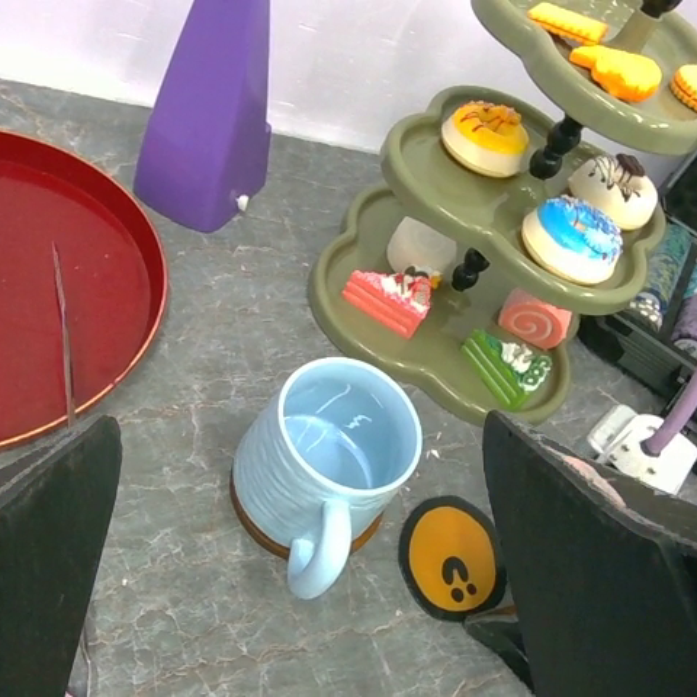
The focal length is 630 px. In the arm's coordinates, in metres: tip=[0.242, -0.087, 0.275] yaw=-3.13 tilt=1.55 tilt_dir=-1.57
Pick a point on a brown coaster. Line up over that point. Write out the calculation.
Brown coaster: pixel (265, 543)
Where the gripper would land: (169, 665)
Offset right in the picture ≈ 0.051 m
Offset up in the picture ≈ 0.071 m
Picture right, in the arm's axes = (cos(yaw), sin(yaw)) = (cos(-3.13), sin(-3.13)) = (-1.000, -0.012)
Picture up, in the arm's axes = (-sin(yaw), cos(yaw)) = (0.012, -1.000)
Move = offset right · picture right + offset up · picture up = 0.051 · (-1.000, -0.012) + 0.071 · (0.012, -1.000) = (-0.050, -0.072) m
Goal = tip + move = (0.242, -0.087) + (-0.050, -0.072) = (0.192, -0.159) m
Length of the move = √((-0.050)² + (-0.072)²) = 0.088 m
Lined up before the move (within 0.02 m)? 0.088 ≥ 0.02, so no
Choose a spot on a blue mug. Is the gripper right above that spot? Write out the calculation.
Blue mug: pixel (330, 449)
Where the gripper would land: (169, 665)
Offset right in the picture ≈ 0.094 m
Offset up in the picture ≈ 0.141 m
Picture right, in the arm's axes = (cos(yaw), sin(yaw)) = (cos(-3.13), sin(-3.13)) = (-1.000, -0.012)
Picture up, in the arm's axes = (-sin(yaw), cos(yaw)) = (0.012, -1.000)
Move = offset right · picture right + offset up · picture up = 0.094 · (-1.000, -0.012) + 0.141 · (0.012, -1.000) = (-0.092, -0.142) m
Goal = tip + move = (0.242, -0.087) + (-0.092, -0.142) = (0.150, -0.229) m
Length of the move = √((-0.092)² + (-0.142)²) = 0.169 m
Lined up (within 0.02 m)? 0.169 ≥ 0.02, so no
